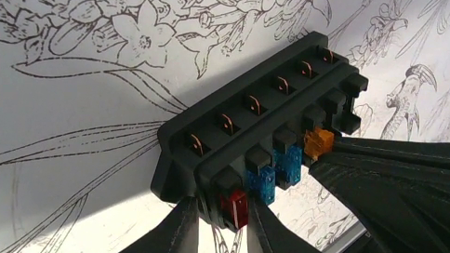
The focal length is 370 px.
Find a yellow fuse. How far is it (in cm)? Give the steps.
Pixel: (317, 139)
Edge pixels: (304, 144), (332, 144)
Apparent size = 332 − 304 = 28 px
Real size ≈ 1.1 cm
Distance = focal length × real size ÷ apparent size = 370 × 1.1 ÷ 28 = 14.5 cm
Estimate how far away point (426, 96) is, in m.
0.350
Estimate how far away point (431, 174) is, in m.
0.130
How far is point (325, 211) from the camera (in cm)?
31.6
